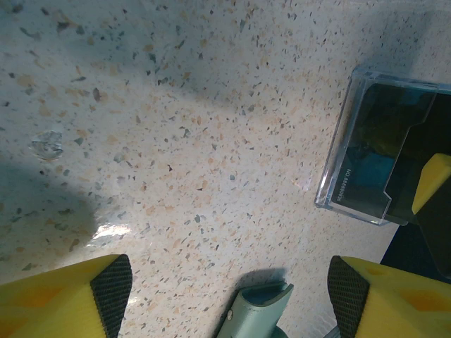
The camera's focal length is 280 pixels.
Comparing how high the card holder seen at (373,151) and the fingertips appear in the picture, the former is higher.
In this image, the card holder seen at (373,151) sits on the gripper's right.
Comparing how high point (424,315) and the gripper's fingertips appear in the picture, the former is lower.
